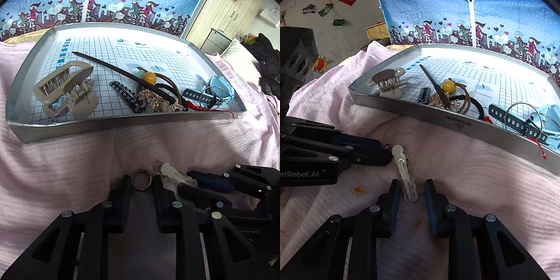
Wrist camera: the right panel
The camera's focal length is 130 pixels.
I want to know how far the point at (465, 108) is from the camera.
It's 13.7 cm away.

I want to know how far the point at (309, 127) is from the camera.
It's 10.2 cm away.

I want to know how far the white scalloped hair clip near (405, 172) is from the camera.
It's 11.1 cm away.

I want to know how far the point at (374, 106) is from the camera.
It's 17.6 cm away.

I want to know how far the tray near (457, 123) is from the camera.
It's 12.0 cm away.

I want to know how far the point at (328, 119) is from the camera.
It's 16.6 cm away.

